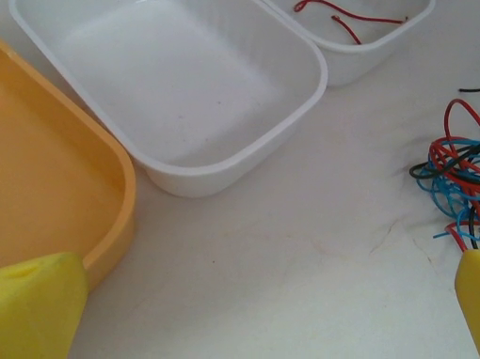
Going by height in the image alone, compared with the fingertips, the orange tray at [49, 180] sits higher.
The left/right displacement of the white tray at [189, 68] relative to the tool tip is 0.07 m left.
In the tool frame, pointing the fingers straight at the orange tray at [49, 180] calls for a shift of 0.16 m left and 0.07 m down.
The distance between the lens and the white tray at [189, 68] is 0.34 m.
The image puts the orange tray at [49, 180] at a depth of 0.27 m.
